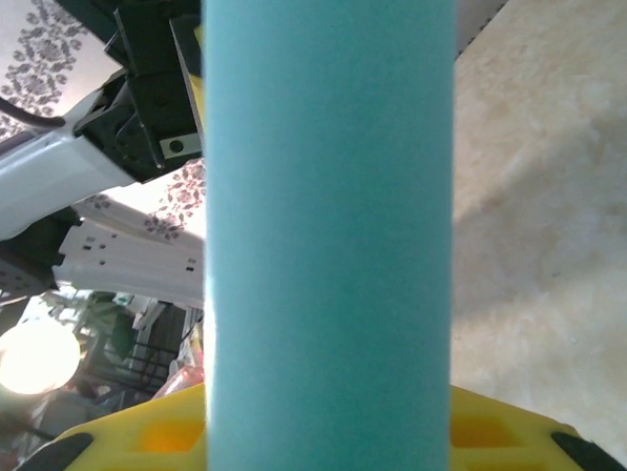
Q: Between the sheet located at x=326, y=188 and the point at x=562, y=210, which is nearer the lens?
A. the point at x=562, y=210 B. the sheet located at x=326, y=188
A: B
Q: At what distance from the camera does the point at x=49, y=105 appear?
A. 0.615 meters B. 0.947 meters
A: A
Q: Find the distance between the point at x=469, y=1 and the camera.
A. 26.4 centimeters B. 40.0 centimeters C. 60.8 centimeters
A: C
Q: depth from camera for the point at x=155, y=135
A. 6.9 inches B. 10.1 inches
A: A
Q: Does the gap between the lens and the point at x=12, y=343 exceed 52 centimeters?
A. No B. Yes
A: B
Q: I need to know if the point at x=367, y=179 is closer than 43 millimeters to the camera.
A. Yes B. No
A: B
